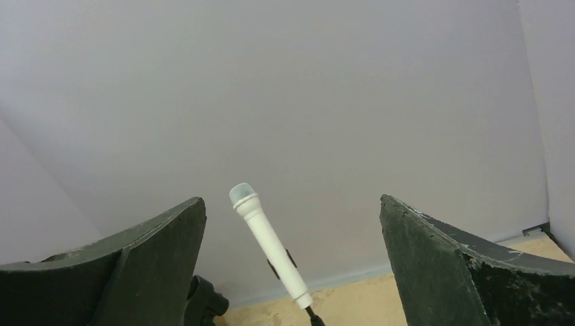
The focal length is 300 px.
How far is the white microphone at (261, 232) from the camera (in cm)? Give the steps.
Physical span ≈ 23.0 cm
Edges: (236, 185), (302, 308)
Apparent span = sqrt((302 - 236)^2 + (308 - 185)^2) = 140 px
Distance = focal length * physical span / apparent span = 300 * 23.0 / 140 = 49.3 cm
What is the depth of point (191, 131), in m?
0.696
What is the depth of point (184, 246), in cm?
12.1
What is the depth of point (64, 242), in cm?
81.3
